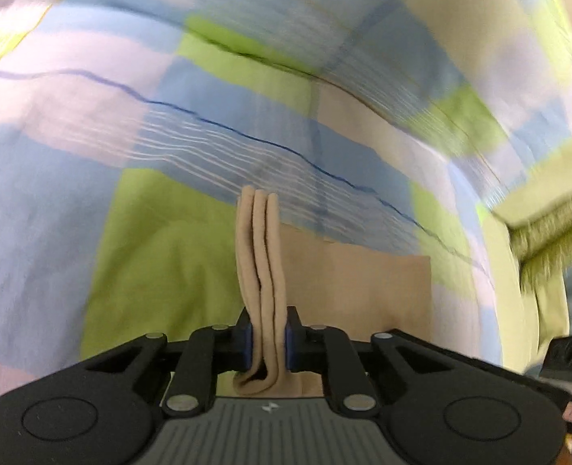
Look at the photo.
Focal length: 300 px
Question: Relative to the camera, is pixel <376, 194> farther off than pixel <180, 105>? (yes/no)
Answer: Yes

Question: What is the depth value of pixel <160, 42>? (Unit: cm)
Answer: 24.2 cm

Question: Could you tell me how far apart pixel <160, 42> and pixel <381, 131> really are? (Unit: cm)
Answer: 32.1 cm

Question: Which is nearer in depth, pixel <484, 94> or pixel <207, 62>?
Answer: Pixel <207, 62>

